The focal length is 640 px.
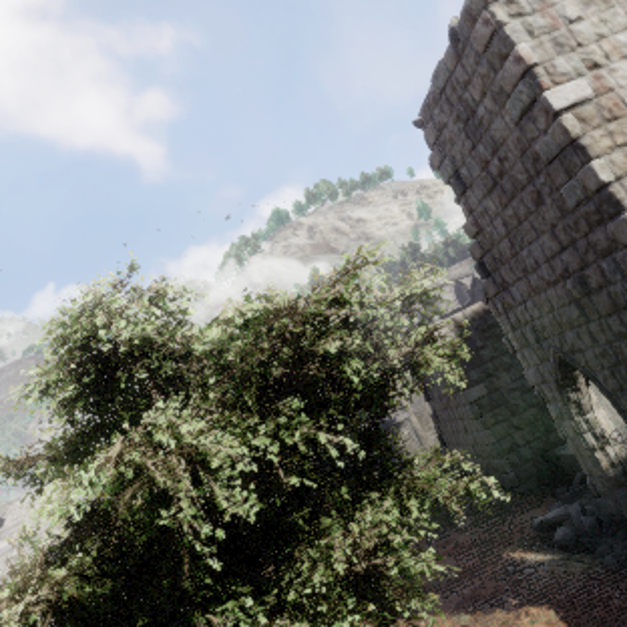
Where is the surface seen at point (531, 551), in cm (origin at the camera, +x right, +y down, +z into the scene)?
(487, 524, 1533)

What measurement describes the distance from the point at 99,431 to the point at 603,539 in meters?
11.2

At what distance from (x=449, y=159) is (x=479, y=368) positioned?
8188 mm

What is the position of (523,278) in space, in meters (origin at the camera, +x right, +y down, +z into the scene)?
(4.06, -0.78, 12.73)

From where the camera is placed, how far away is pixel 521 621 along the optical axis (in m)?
11.8

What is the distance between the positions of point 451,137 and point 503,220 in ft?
6.46

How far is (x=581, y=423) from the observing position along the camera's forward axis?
13.4 meters

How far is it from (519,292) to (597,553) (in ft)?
18.5

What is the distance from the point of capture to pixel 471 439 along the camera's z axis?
68.2ft

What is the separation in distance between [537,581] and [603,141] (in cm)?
835

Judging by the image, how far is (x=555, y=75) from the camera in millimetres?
9495

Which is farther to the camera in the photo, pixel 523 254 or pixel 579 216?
pixel 523 254

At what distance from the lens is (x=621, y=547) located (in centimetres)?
1354

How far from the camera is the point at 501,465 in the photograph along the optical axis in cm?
1904

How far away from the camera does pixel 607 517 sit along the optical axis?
14275mm

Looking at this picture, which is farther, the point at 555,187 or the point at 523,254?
the point at 523,254

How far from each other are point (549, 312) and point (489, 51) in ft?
16.5

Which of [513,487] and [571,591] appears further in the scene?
[513,487]

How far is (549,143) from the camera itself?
32.2 ft

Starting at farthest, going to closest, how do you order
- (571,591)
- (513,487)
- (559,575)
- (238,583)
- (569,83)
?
(513,487) → (559,575) → (571,591) → (569,83) → (238,583)

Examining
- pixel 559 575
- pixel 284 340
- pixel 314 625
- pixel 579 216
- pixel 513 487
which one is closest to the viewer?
pixel 314 625

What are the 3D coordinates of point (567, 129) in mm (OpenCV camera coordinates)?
(3670, -2728, 9294)

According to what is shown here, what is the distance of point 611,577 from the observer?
41.9ft
